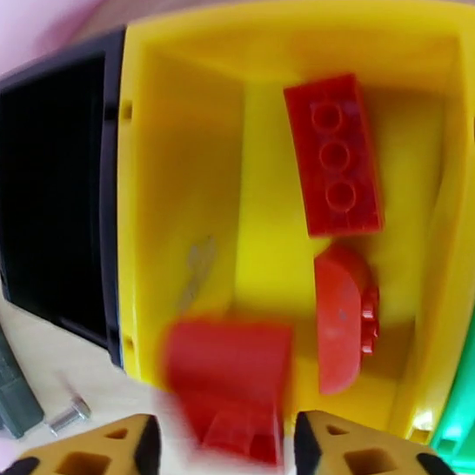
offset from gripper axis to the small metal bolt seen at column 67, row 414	left 16 centimetres and down 21 centimetres
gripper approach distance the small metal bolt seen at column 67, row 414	15 centimetres
